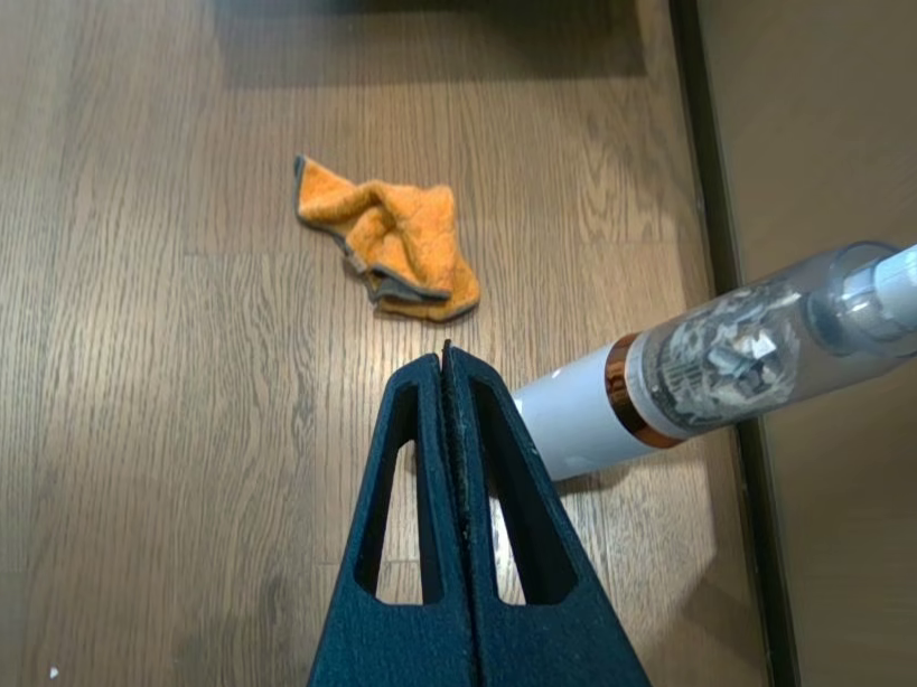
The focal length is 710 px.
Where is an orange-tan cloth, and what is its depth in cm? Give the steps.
Pixel: (389, 222)
Edge pixels: (372, 302), (397, 184)
Span in pixels = sqrt((397 - 372)**2 + (302 - 184)**2) = 121 px
Actual span ~ 10.9 cm
Depth = focal length * actual span / span in pixels = 710 * 10.9 / 121 = 64.0 cm
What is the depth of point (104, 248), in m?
0.689
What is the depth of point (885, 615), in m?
0.445
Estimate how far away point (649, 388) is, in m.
0.405
